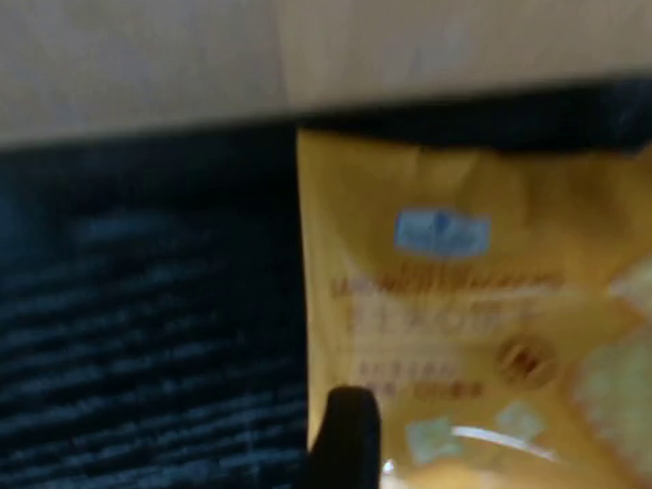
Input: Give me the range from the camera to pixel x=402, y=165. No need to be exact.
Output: Approx. 142 mm
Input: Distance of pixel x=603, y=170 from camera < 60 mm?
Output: No
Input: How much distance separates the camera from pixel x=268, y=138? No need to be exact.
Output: Approx. 153 mm
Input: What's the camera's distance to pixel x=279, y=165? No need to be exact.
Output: Approx. 153 mm
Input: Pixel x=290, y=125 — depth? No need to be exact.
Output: Approx. 153 mm
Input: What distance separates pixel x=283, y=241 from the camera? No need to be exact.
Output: Approx. 151 mm
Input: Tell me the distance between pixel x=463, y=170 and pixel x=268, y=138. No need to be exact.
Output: Approx. 37 mm
